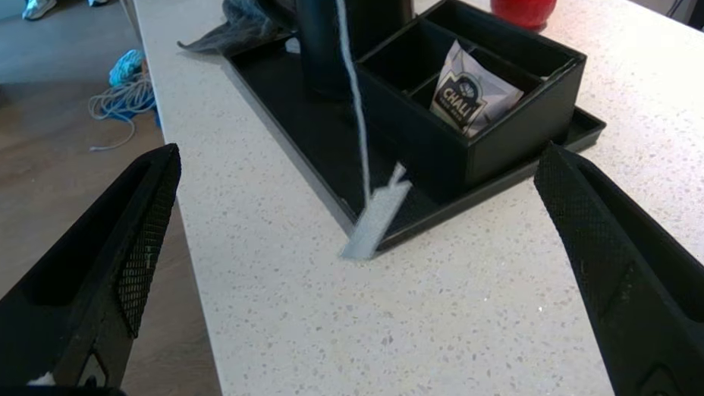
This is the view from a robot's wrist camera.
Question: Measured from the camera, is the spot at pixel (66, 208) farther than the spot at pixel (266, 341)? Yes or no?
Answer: yes

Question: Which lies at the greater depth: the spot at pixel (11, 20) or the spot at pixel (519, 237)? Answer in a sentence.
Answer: It's the spot at pixel (11, 20).

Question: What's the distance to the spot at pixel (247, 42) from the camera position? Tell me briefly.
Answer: Depth: 631 mm.

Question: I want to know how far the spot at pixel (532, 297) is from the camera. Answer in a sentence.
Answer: The depth is 348 mm.

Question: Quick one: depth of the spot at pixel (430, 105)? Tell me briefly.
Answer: Maybe 429 mm.

